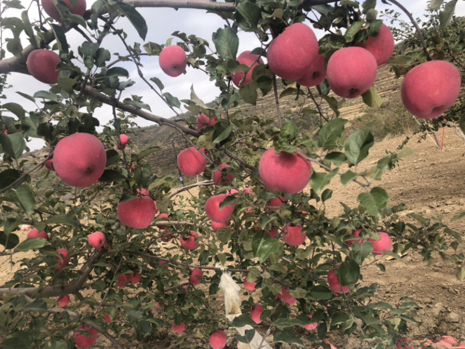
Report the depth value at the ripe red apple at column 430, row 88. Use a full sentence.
The ripe red apple at column 430, row 88 is at a depth of 48 centimetres.
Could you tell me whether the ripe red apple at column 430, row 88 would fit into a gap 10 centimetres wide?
yes
